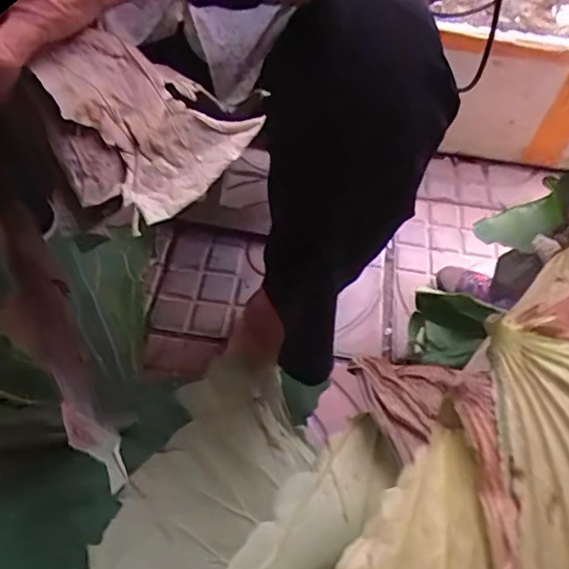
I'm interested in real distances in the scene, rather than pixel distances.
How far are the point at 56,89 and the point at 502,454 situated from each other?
27.5 cm

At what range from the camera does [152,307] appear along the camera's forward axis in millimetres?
726

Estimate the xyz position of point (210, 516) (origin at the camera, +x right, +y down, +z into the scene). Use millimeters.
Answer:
(-71, 220, 548)

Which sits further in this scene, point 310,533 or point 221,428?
point 221,428

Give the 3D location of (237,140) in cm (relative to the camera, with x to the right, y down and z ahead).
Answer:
(-2.2, -6.9, 27.6)

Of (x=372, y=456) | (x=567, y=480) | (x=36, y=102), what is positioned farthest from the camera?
(x=372, y=456)

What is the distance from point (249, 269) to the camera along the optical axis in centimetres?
78.2

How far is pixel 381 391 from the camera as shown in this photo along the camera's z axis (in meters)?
0.343

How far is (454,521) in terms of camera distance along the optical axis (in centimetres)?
28.1

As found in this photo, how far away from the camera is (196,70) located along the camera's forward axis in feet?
1.949

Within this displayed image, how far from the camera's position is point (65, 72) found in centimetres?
26.8

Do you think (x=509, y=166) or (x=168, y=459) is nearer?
(x=168, y=459)

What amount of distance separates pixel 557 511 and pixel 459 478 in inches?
1.96

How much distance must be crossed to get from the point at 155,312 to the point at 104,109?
47.2 centimetres

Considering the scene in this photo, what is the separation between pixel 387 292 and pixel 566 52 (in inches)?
16.38

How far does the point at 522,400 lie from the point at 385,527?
3.86 inches

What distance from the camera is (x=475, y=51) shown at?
31.73 inches

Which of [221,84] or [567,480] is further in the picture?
[221,84]

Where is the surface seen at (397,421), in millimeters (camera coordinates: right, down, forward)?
(64, 78, 326)

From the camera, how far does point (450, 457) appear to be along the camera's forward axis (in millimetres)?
296

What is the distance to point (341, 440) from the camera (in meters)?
0.343

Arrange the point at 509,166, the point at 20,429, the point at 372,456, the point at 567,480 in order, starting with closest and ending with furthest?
the point at 567,480
the point at 372,456
the point at 20,429
the point at 509,166

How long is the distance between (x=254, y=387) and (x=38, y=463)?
0.230 meters
